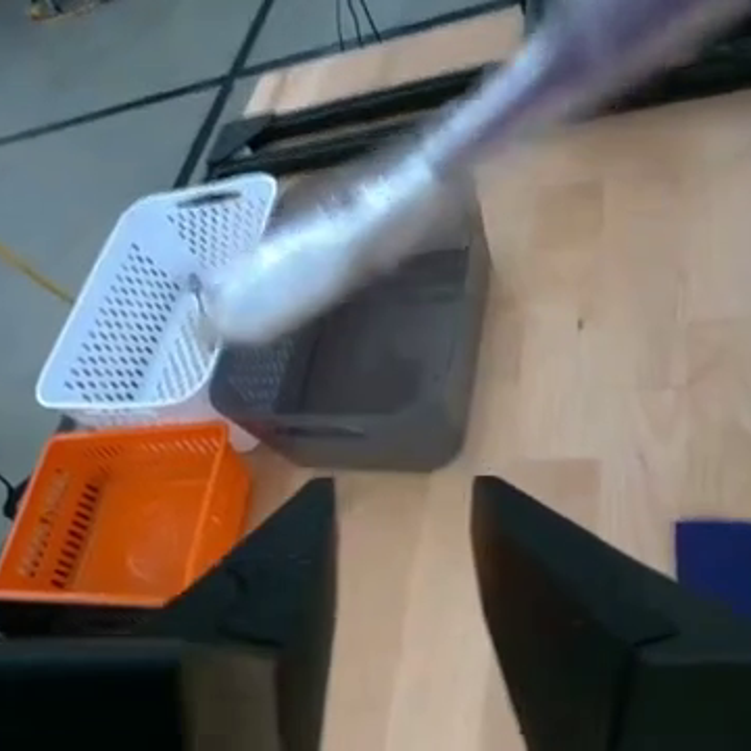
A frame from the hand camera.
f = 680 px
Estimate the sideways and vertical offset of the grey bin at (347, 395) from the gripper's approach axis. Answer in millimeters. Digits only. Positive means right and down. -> [-5, 107]
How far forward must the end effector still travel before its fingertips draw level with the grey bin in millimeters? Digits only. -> 326
